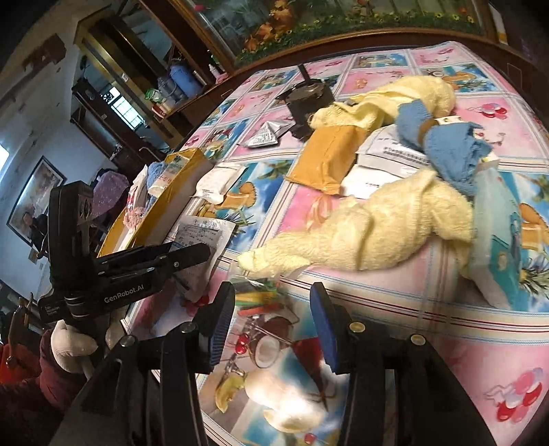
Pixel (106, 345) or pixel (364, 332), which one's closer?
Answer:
The nearer one is pixel (364, 332).
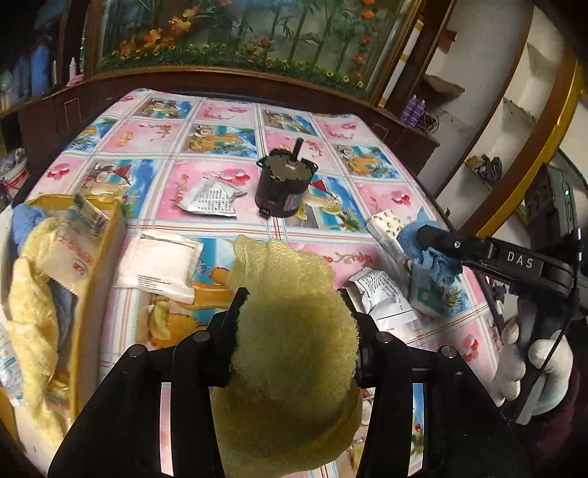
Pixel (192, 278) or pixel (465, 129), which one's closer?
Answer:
The nearer one is pixel (192, 278).
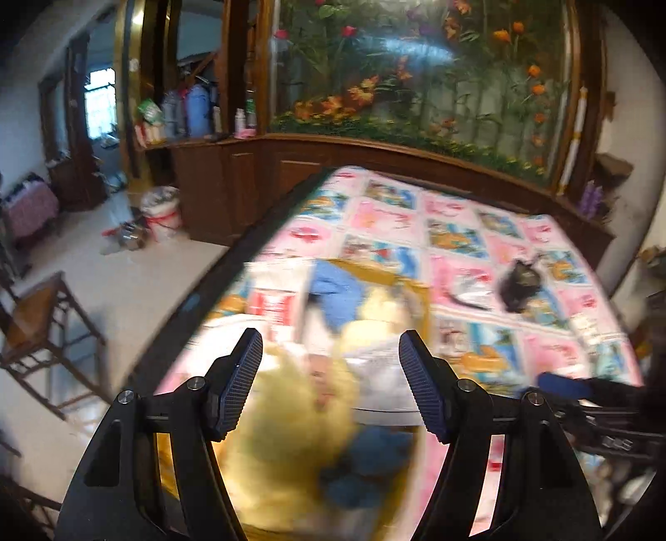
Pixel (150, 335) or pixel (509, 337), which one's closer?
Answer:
The nearer one is pixel (509, 337).
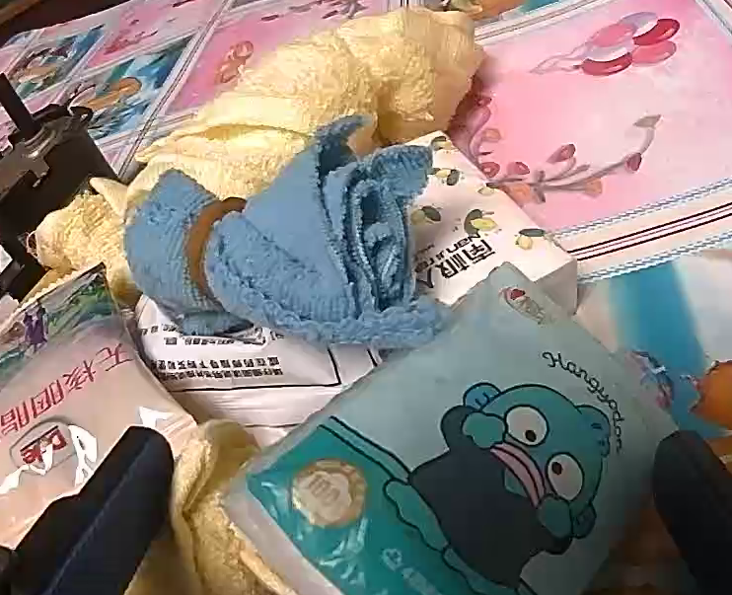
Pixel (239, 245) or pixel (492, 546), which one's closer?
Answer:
The nearer one is pixel (492, 546).
